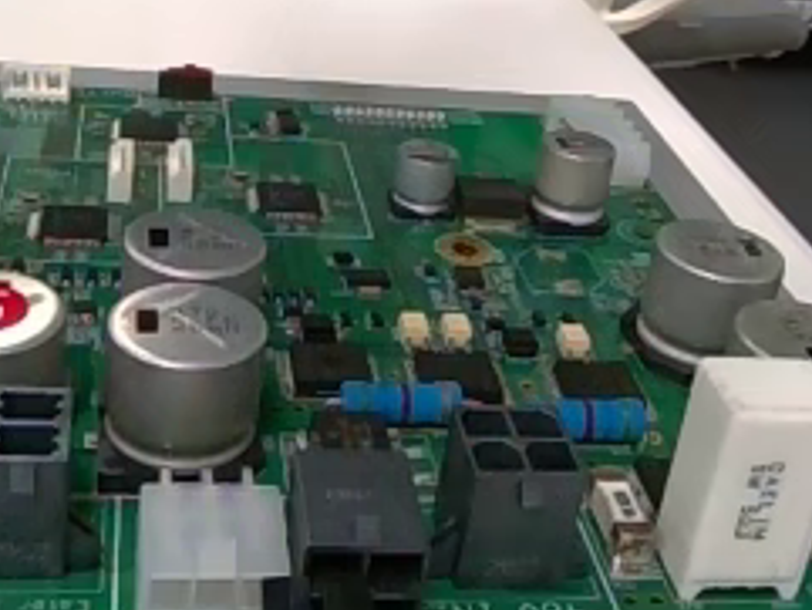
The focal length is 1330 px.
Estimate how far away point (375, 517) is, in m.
0.13
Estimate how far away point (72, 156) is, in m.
0.22
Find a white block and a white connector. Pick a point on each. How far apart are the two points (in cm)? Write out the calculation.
White block: pixel (746, 473), depth ≈ 13.5 cm
White connector: pixel (207, 557), depth ≈ 12.5 cm
Gap in the image plane ≈ 5.4 cm
Depth gap = 13.5 − 12.5 = 1.0 cm
Straight-line distance = √(gap in the image plane² + depth gap²) = √(5.4² + 1.0²) = 5.5 cm
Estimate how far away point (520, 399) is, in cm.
17.3
